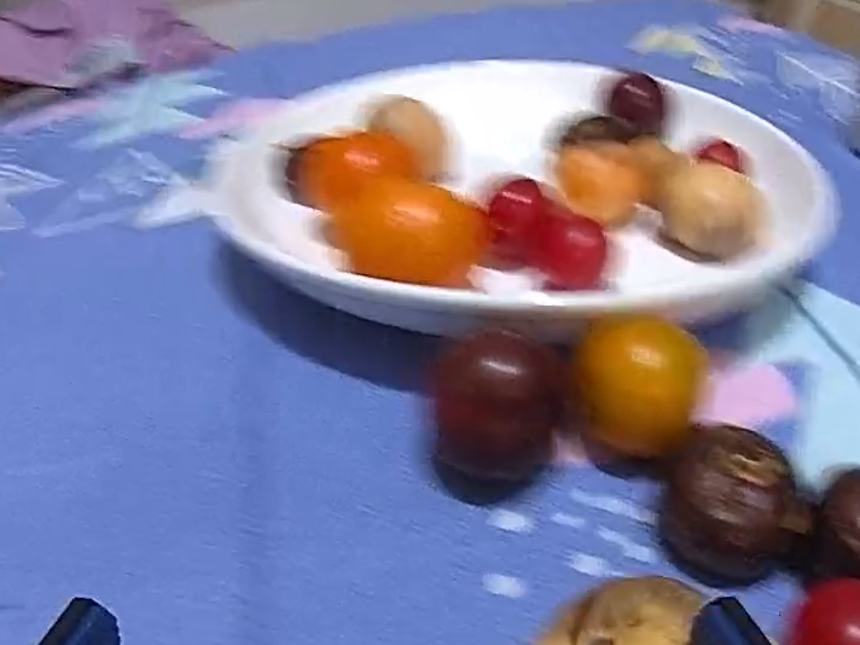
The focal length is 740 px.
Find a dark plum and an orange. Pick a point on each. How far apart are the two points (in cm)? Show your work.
Dark plum: pixel (494, 402), depth ≈ 18.2 cm
Orange: pixel (639, 382), depth ≈ 18.3 cm
Gap across the image ≈ 3.8 cm
Depth gap = 18.3 - 18.2 = 0.1 cm
Straight-line distance = sqrt(gap across the image^2 + depth gap^2) = sqrt(3.8^2 + 0.1^2) = 3.8 cm
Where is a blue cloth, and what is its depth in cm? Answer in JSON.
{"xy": [172, 529], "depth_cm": 19.6}
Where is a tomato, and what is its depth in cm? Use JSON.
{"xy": [848, 638], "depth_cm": 12.6}
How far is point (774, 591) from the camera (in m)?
0.165
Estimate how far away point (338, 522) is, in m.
0.195
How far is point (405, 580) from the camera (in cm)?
17.9
